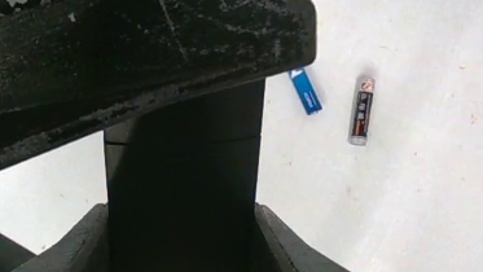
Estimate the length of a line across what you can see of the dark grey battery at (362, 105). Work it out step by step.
Physical size ≈ 4.3 cm
Endpoints: (357, 145), (366, 77)
Size in the image = √((366 - 357)² + (145 - 77)²) = 69 px
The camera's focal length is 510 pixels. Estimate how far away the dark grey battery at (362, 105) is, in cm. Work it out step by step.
Depth = focal length · physical size / size in the image = 510 · 4.3 / 69 = 31.8 cm
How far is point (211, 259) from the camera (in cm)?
13.6
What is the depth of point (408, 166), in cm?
31.5
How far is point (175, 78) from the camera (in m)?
0.089
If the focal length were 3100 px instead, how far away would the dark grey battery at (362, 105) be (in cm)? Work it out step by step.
Depth = focal length · physical size / size in the image = 3100 · 4.3 / 69 = 193.2 cm
